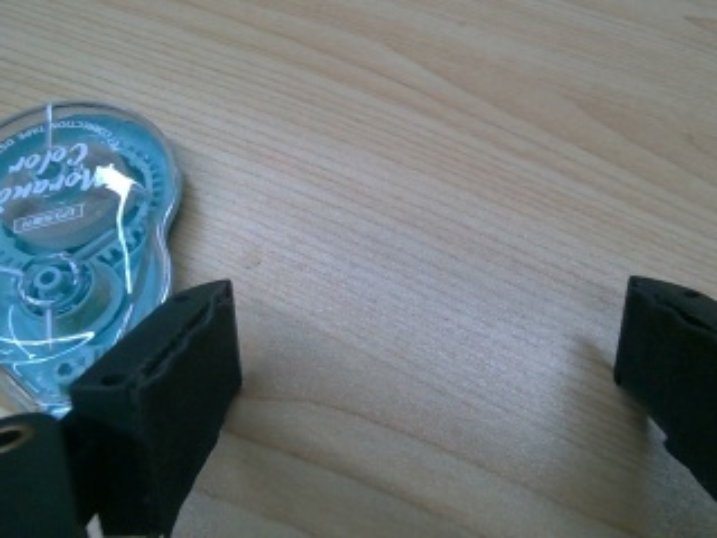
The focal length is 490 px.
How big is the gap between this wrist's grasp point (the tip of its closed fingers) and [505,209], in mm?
34

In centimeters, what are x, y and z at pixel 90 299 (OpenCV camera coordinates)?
(-5.5, 0.6, 10.4)

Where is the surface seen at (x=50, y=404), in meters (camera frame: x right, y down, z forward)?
(-0.059, 0.026, 0.095)

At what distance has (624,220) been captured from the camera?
11.9 cm

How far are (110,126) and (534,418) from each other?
118 mm

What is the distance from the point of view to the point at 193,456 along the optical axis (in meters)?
0.072

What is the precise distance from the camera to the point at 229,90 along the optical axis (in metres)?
0.146

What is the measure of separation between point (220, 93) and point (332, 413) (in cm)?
10.1

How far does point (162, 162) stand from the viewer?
0.120 meters

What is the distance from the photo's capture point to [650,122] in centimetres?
13.4

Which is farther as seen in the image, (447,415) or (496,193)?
(496,193)

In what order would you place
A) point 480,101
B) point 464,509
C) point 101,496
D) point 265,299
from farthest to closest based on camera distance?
point 480,101, point 265,299, point 464,509, point 101,496

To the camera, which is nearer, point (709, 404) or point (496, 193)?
point (709, 404)

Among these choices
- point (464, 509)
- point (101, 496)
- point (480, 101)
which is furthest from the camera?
point (480, 101)

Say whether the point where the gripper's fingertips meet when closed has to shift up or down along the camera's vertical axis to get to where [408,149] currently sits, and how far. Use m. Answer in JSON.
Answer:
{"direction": "up", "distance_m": 0.041}

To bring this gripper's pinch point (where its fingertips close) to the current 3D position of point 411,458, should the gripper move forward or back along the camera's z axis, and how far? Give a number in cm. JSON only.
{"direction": "back", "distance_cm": 1.8}

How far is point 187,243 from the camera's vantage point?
0.120 metres

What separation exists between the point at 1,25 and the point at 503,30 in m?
0.165

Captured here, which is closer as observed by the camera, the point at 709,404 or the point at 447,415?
the point at 709,404

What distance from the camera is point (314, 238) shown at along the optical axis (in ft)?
0.392

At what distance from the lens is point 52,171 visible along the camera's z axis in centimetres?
11.3

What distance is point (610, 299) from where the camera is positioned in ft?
0.356

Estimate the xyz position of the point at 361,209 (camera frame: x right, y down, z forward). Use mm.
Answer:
(1, -15, 123)

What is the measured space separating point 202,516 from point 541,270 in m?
0.088

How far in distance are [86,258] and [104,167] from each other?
23mm

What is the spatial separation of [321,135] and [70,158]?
2.40 inches

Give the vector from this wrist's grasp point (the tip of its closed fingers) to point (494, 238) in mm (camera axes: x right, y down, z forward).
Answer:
(18, -16, 6)
